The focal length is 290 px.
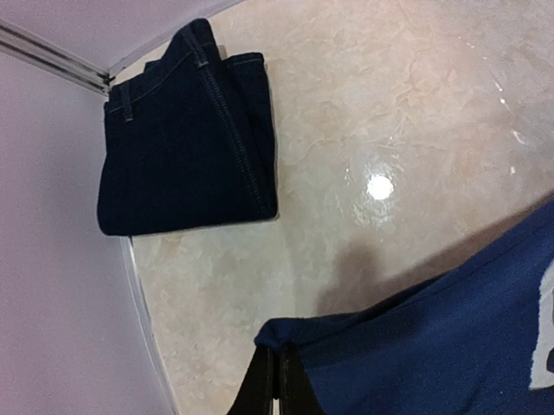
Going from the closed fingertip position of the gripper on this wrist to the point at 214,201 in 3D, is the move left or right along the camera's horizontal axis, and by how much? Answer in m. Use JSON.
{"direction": "left", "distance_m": 0.061}

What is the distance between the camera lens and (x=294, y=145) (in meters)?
0.304

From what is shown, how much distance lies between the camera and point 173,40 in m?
0.290

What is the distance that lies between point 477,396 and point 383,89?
322 mm

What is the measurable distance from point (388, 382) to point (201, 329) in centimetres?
22.1

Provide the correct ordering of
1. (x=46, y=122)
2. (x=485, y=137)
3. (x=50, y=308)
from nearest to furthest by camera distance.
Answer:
(x=485, y=137) < (x=50, y=308) < (x=46, y=122)

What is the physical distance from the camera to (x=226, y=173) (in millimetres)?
285

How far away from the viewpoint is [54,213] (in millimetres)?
317

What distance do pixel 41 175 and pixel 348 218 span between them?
388 mm

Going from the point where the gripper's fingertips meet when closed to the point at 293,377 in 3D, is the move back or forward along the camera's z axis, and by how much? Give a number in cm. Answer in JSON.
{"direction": "back", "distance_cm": 2.3}

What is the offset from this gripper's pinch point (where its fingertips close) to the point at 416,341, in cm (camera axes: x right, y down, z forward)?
(11.1, 5.7, 10.3)

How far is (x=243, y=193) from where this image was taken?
27.9cm

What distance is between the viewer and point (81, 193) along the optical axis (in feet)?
1.215

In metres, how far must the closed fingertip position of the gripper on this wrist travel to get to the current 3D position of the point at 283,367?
0.019

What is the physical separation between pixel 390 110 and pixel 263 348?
0.870 ft

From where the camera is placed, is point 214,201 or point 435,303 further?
point 214,201

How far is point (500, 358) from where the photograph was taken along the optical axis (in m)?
0.188

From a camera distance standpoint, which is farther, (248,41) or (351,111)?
(248,41)

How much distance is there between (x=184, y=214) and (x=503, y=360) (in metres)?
0.353

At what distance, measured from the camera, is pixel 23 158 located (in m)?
0.284

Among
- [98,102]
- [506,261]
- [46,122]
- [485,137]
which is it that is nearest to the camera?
[506,261]

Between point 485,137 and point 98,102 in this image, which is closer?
point 485,137

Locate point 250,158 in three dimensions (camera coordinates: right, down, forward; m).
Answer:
(-0.023, -0.042, 0.279)

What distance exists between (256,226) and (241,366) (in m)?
0.166

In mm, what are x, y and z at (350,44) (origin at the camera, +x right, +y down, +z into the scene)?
(85, -178, 292)

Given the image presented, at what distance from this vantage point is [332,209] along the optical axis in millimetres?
287

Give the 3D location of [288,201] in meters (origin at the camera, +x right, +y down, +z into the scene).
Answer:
(0.014, -0.001, 0.302)
